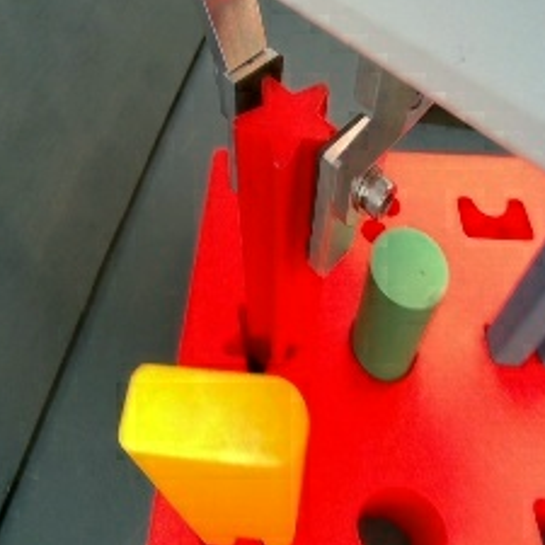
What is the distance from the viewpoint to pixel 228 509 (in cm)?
10.8

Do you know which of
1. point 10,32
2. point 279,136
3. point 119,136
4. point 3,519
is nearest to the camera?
point 279,136

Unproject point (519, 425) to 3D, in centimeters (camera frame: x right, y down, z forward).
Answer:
(11.7, 5.4, 17.9)

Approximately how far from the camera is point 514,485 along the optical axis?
167 mm

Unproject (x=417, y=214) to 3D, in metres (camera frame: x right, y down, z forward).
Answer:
(0.091, -0.027, 0.240)

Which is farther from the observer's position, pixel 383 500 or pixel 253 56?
pixel 383 500

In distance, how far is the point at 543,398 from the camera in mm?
184

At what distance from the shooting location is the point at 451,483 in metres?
0.167

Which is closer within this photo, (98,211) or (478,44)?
(478,44)

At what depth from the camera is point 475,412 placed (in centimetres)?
18.2

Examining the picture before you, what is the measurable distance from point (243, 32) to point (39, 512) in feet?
0.724

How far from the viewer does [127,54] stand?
340 millimetres

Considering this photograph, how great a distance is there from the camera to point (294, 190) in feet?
0.406

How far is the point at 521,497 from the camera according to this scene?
16.4cm

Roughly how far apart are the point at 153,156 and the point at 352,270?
21.2 centimetres

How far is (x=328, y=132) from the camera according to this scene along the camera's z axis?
12.1 cm

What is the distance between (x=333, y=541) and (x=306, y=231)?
9.9 centimetres

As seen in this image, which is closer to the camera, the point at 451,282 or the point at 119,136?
the point at 451,282

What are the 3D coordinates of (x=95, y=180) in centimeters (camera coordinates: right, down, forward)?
(-13.8, -5.4, 29.3)

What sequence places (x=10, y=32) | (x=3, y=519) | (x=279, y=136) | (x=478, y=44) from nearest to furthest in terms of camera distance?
(x=478, y=44) < (x=279, y=136) < (x=3, y=519) < (x=10, y=32)

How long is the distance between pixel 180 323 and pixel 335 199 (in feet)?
0.585

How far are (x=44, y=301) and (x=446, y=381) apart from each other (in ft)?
0.809

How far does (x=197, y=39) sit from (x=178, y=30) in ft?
0.085
